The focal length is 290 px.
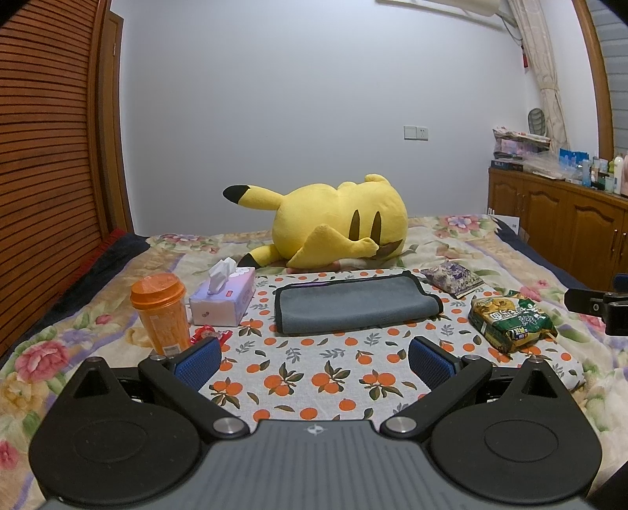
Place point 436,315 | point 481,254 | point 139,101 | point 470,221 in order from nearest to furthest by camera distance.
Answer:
point 436,315, point 481,254, point 470,221, point 139,101

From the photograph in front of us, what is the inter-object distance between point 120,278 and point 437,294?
2.640 feet

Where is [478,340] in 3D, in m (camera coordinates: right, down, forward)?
(0.268, 0.114, 0.424)

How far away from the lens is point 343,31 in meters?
1.404

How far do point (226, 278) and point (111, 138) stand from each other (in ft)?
5.671

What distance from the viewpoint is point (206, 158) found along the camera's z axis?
1.684 metres

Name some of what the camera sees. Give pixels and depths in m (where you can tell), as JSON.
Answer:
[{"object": "purple snack bag", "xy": [451, 276], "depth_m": 0.601}, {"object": "yellow plush", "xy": [338, 225]}, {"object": "green noodle packet", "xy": [510, 322], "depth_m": 0.401}, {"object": "red wrapper", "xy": [208, 334]}, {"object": "grey towel", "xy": [355, 304], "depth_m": 0.543}, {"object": "orange cup", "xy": [161, 312], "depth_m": 0.345}]

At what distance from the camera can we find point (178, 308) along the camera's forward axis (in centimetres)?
36.6

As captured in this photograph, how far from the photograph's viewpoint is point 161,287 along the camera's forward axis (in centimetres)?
35.2

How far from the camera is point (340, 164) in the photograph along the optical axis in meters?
1.754

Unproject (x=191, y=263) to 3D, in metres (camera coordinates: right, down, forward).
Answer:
(-0.390, -0.028, 0.851)

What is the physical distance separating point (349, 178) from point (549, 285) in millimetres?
1405

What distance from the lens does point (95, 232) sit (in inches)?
30.09

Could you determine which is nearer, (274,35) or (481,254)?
(481,254)

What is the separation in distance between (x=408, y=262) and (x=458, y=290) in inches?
9.83

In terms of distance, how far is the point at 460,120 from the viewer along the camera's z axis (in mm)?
1639

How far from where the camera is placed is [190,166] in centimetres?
169.3

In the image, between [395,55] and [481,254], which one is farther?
[395,55]
